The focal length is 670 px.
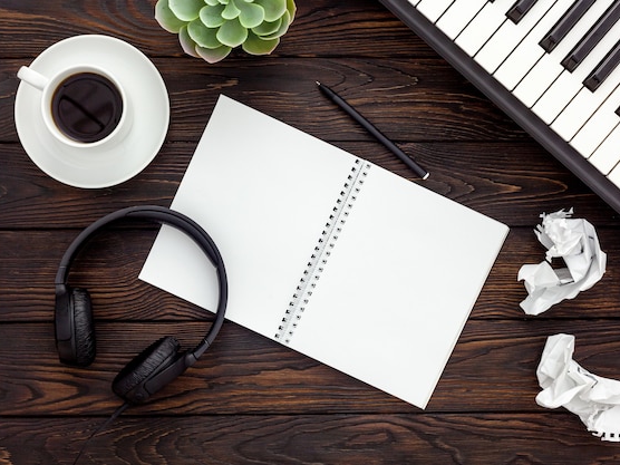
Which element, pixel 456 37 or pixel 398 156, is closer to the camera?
pixel 456 37

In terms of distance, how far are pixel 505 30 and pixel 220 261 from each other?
1.37 feet

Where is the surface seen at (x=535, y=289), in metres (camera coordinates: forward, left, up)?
(0.87, -0.29, -0.07)

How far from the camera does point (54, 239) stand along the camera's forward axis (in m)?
0.87

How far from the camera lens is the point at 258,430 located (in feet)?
2.89

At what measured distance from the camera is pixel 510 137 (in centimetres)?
89

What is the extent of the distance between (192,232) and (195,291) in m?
0.10

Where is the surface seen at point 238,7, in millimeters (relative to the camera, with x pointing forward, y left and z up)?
(746, 80, 250)

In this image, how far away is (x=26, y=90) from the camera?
0.81 m

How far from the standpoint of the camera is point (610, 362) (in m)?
0.90

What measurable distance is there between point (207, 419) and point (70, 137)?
0.40m

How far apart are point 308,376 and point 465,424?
218 mm

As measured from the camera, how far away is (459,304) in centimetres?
88

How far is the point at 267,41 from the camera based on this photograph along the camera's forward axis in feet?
2.60

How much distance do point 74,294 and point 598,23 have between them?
681 mm

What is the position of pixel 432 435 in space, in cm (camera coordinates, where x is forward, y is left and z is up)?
(89, -16, -27)

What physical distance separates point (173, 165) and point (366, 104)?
0.26m

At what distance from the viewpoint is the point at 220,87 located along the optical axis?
874mm

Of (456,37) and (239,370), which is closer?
(456,37)

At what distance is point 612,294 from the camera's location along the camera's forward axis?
90 centimetres
